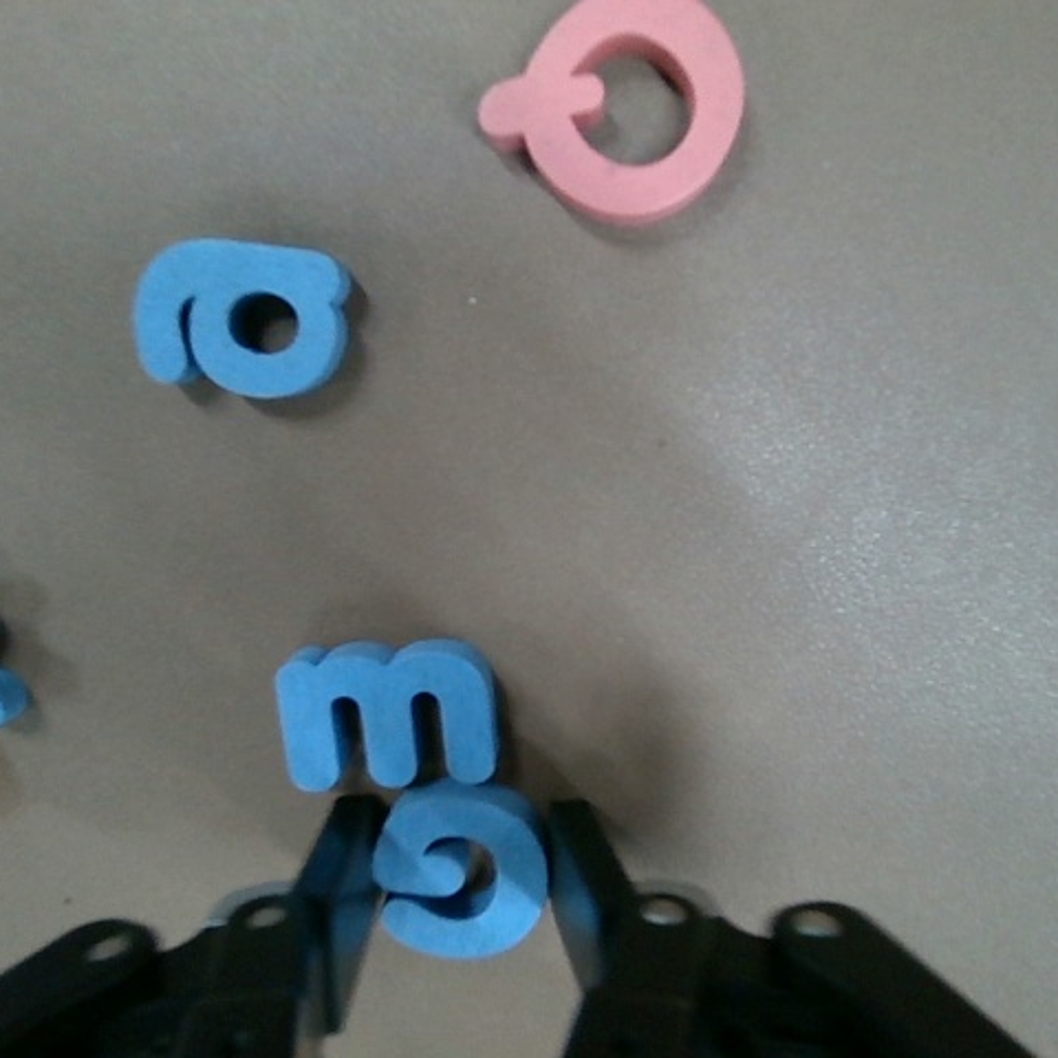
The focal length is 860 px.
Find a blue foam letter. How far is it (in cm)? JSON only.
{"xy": [441, 920], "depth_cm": 14.8}
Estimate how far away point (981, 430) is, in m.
0.137
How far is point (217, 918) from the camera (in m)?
0.160
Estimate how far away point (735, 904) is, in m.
0.153
